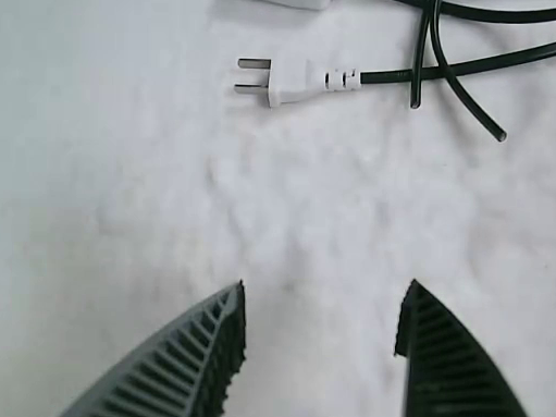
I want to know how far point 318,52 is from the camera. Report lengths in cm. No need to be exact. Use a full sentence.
As far as I can tell, point 318,52 is 22 cm from the camera.
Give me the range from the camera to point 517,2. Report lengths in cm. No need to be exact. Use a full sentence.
Point 517,2 sits 20 cm from the camera.
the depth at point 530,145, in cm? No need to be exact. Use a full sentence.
From where the picture was taken, point 530,145 is about 18 cm away.
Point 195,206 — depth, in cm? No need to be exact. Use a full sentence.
From the viewpoint of this photo, point 195,206 is 20 cm away.
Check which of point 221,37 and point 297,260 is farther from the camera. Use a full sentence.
Of point 221,37 and point 297,260, the more distant from the viewpoint is point 221,37.
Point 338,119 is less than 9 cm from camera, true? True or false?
False.
